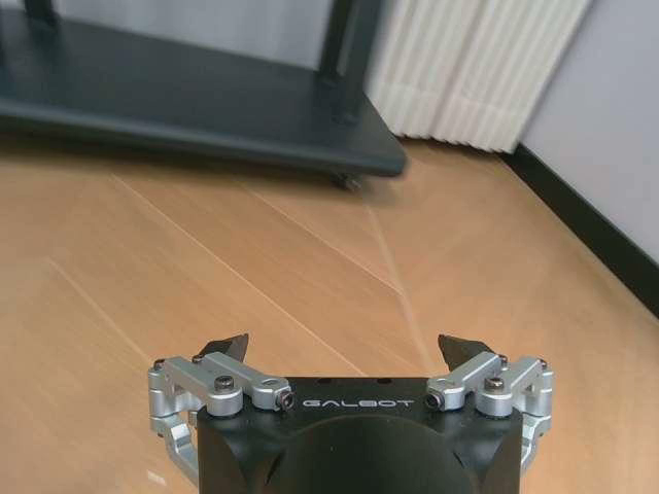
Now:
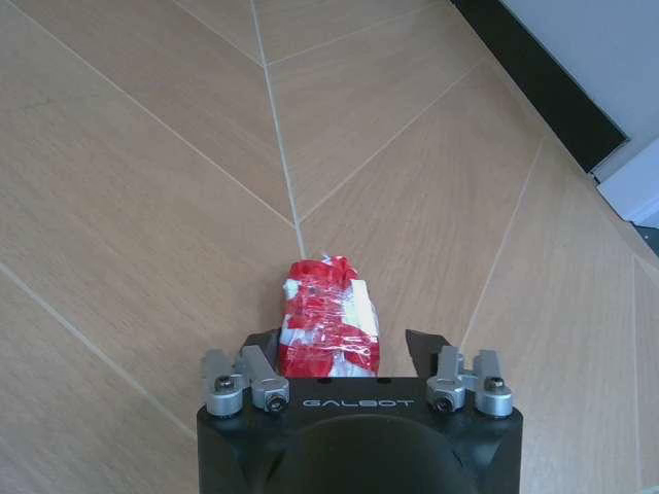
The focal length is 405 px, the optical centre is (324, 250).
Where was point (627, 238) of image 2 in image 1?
out of view
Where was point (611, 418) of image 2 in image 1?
out of view
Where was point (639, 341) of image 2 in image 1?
out of view
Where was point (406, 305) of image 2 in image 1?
out of view
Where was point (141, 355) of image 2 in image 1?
out of view
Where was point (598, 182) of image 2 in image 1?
out of view
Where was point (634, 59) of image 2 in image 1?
out of view
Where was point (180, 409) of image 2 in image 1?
out of view
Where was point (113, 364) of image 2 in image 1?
out of view
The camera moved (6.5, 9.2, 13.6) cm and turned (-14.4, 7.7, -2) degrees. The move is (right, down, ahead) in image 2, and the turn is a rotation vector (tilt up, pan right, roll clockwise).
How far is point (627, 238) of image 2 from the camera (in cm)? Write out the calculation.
In image 1: out of view, so can't triangulate
Depth ≈ 49.2 cm
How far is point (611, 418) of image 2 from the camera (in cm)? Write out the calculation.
In image 1: out of view, so can't triangulate
Depth ≈ 31.2 cm
